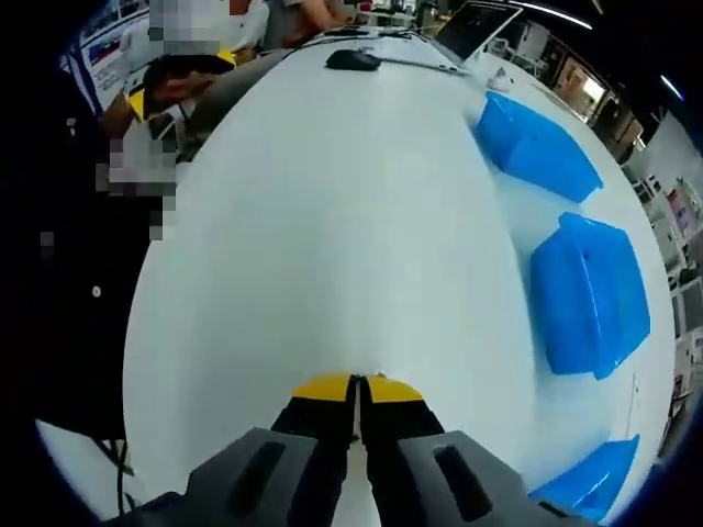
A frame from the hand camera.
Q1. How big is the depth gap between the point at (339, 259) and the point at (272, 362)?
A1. 0.029 meters.

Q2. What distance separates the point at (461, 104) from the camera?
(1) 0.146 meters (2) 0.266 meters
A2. (2) 0.266 meters

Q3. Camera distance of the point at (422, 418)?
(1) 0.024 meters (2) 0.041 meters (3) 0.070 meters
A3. (3) 0.070 meters

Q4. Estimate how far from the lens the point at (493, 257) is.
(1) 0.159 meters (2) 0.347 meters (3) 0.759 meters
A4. (1) 0.159 meters

